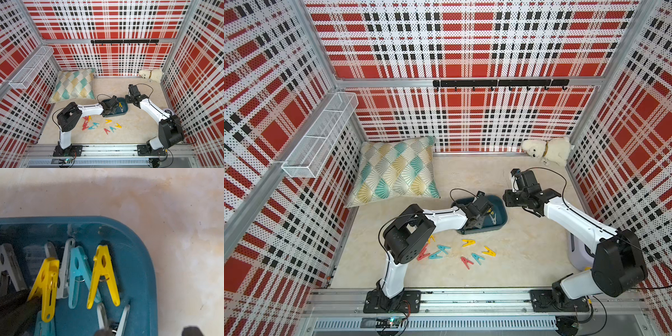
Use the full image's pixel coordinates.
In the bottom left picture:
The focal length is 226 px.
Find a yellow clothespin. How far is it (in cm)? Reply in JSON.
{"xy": [47, 284], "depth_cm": 22.7}
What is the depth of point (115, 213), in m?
0.25
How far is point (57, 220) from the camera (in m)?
0.19
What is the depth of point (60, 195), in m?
0.26
